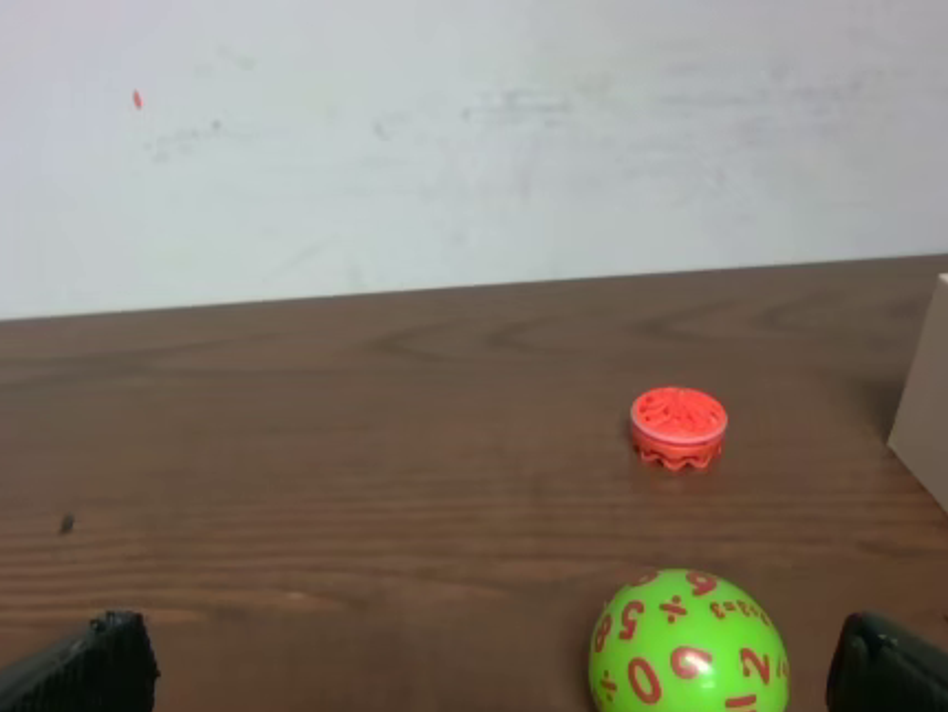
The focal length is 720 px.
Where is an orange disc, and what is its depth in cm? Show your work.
Location: (677, 415)
Edge pixels: (631, 427), (724, 427)
Span in the image = 724 - 631 = 93 px
Physical span ~ 4.9 cm
Distance = focal length * physical span / span in the image = 720 * 4.9 / 93 = 37.9 cm
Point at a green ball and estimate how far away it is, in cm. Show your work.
Location: (686, 671)
Edge pixels: (589, 656), (787, 689)
Span in the image = sqrt((787 - 589)**2 + (689 - 656)**2) = 201 px
Physical span ~ 6.1 cm
Distance = focal length * physical span / span in the image = 720 * 6.1 / 201 = 21.9 cm
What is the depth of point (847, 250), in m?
0.61
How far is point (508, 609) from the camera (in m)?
0.31
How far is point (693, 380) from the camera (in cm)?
46.6
